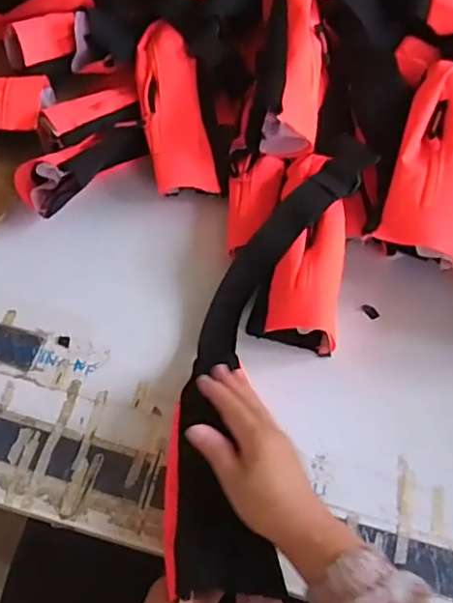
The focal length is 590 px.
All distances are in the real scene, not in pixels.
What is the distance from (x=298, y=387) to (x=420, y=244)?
195 mm

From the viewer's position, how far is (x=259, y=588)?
1.509ft

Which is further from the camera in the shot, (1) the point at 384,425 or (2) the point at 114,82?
(2) the point at 114,82

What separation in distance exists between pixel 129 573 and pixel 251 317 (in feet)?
0.917

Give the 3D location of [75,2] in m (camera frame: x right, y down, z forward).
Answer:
(-0.188, -0.368, 0.740)

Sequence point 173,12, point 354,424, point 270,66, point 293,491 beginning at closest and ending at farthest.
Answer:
point 293,491 < point 354,424 < point 270,66 < point 173,12

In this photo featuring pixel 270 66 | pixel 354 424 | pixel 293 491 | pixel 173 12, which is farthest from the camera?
pixel 173 12

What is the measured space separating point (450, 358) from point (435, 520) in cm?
17.4

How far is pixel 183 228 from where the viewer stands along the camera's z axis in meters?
0.688

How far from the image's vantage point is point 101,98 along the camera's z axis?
68.1 centimetres

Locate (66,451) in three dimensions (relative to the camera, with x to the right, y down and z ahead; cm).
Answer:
(-14.8, 13.9, 52.6)

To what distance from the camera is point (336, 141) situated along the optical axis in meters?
0.662

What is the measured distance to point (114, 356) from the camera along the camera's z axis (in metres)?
0.588

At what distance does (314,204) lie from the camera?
2.060 ft

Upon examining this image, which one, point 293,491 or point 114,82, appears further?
point 114,82

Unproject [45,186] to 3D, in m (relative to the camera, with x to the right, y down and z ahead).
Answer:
(-0.198, -0.124, 0.636)

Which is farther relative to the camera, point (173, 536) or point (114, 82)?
point (114, 82)

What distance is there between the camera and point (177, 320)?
615mm

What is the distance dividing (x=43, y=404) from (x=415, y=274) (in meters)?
0.427

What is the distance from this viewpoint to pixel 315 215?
632 millimetres

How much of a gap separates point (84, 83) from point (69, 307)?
1.027 ft

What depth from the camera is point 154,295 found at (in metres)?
0.634

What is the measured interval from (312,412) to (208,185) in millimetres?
290
